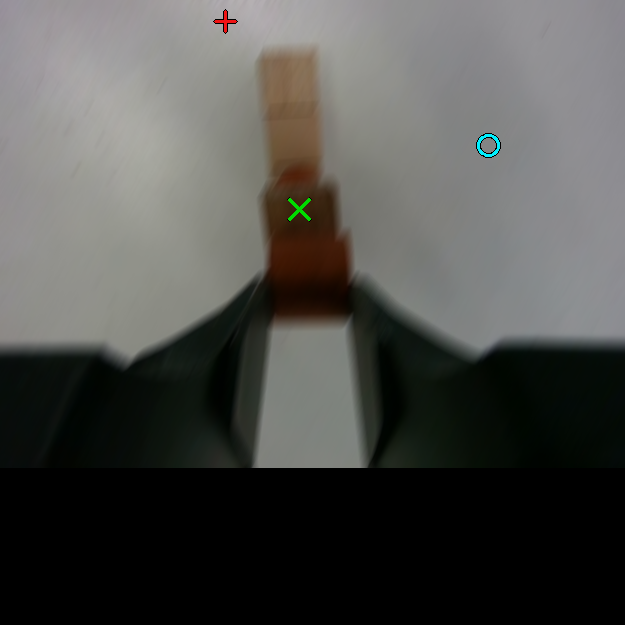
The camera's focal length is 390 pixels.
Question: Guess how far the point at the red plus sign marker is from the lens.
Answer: 21.3 centimetres.

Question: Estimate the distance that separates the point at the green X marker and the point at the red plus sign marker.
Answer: 13.4 centimetres.

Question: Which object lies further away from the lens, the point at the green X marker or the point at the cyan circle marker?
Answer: The point at the cyan circle marker.

